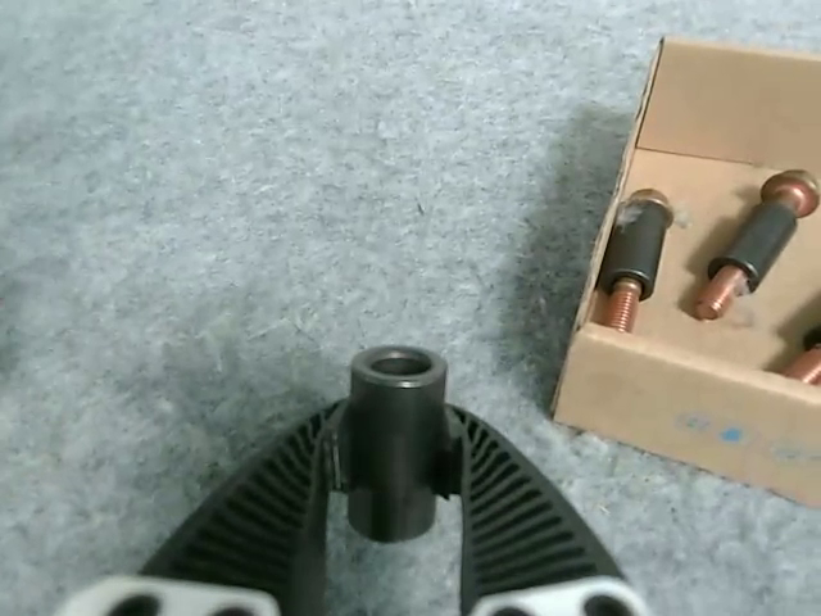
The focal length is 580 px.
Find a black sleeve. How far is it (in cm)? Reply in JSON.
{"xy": [394, 462], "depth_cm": 11.4}
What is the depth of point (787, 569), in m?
0.156
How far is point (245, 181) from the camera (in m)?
0.270
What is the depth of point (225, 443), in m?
0.191
